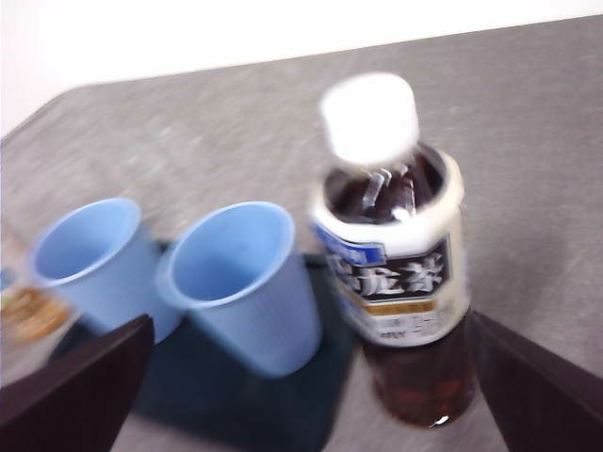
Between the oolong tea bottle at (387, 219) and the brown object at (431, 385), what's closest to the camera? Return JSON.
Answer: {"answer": "oolong tea bottle"}
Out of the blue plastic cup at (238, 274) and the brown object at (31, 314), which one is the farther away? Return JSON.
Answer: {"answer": "brown object"}
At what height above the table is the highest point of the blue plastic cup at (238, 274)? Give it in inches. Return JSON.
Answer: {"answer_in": 4.3}
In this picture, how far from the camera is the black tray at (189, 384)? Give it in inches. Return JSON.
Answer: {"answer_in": 12.4}
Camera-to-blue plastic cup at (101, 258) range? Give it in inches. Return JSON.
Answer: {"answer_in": 13.7}
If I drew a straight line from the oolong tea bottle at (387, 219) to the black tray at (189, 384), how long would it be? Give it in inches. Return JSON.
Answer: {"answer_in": 9.3}
